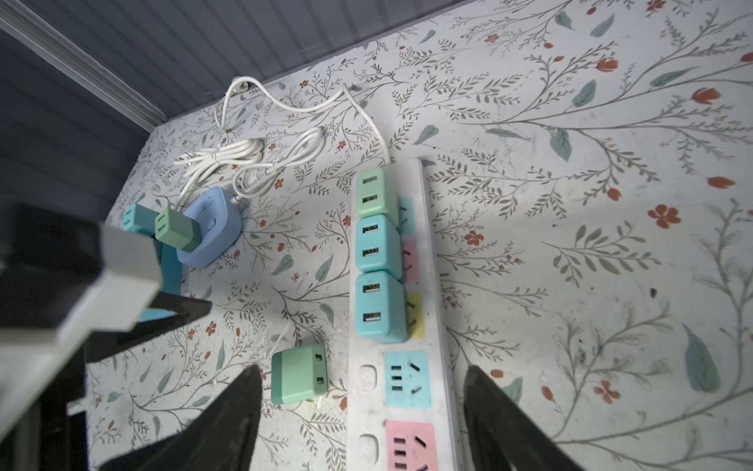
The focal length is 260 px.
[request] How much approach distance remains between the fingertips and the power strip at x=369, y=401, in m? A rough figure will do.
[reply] 0.06
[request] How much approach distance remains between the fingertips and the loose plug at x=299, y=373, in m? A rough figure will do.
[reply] 0.09
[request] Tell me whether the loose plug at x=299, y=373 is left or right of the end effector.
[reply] left
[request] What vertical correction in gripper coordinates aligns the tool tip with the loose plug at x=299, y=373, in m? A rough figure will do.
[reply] down: 0.12
